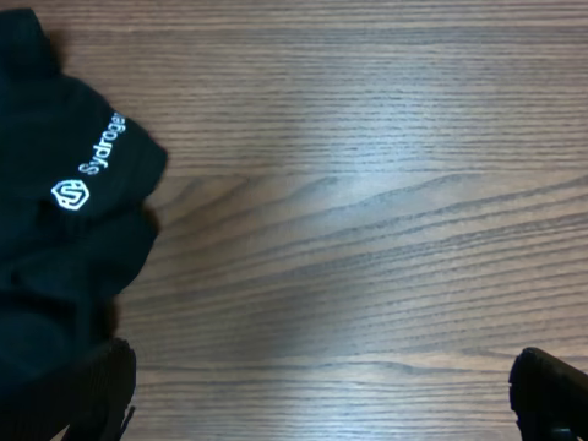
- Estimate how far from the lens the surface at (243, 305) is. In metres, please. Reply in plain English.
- In this image, the depth of the surface at (243, 305) is roughly 0.262 m.
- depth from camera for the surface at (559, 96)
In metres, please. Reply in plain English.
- The picture puts the surface at (559, 96) at a depth of 0.245 m.
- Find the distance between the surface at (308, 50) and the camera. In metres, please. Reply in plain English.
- In this image, the depth of the surface at (308, 50) is roughly 0.246 m.
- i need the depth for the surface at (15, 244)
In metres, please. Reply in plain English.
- The camera is separated from the surface at (15, 244) by 0.220 m.
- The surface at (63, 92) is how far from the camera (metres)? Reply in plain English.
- From where the picture was taken, the surface at (63, 92) is about 0.236 m away.
